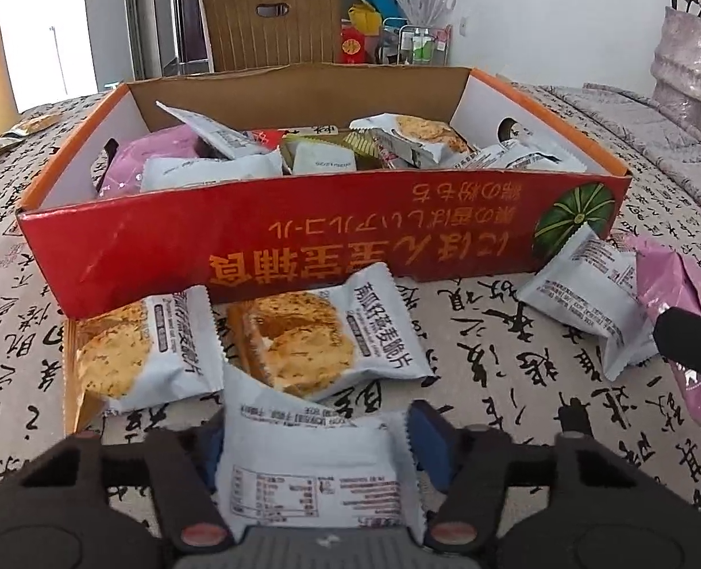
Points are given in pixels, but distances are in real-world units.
Prompt: Please compute the straight-line distance between the point at x=8, y=368 and the point at x=520, y=224.
Response: 0.273 meters

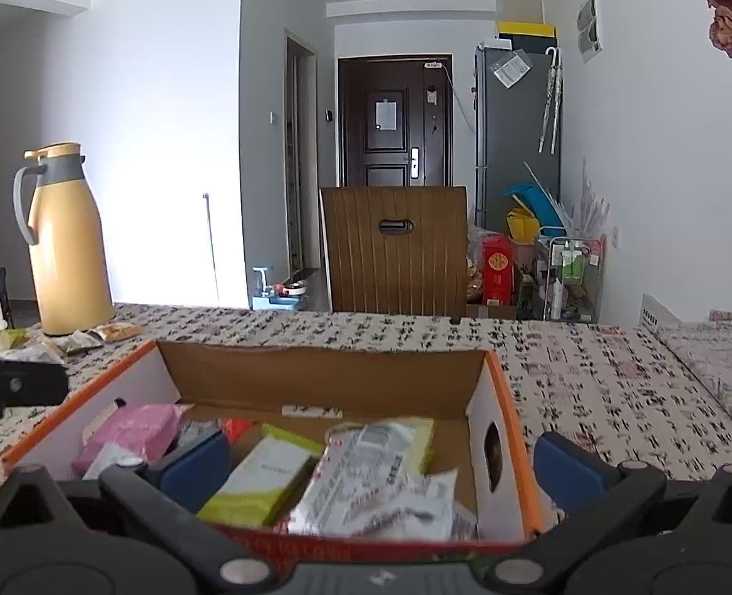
Prompt: Please compute the straight-line distance between the point at x=460, y=464 and the point at x=576, y=184.
Response: 2.375 meters

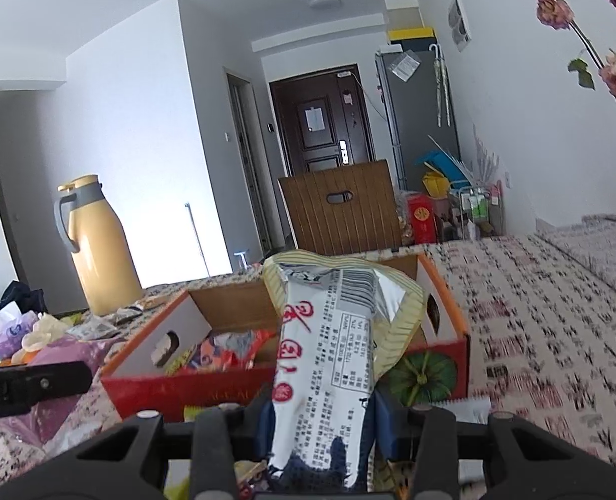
Prompt: Please compute the straight-line distance between the point at x=218, y=56 and the point at x=220, y=134.
Response: 0.874 meters

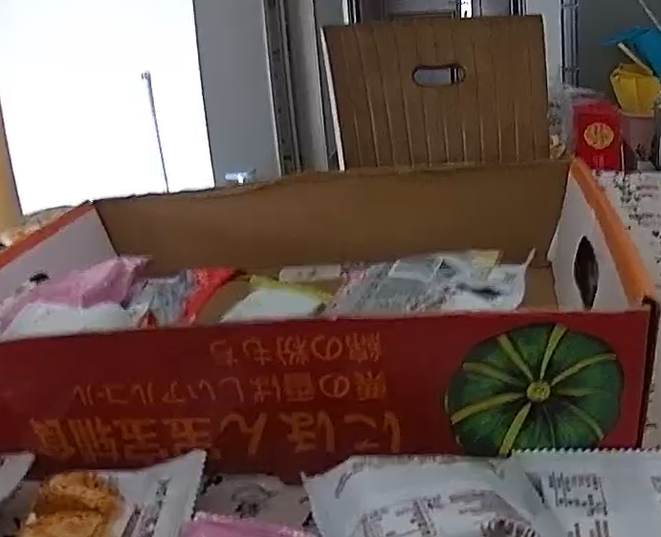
Prompt: Please compute the straight-line distance between the point at x=205, y=376 and the point at x=597, y=314.
Response: 0.129 meters

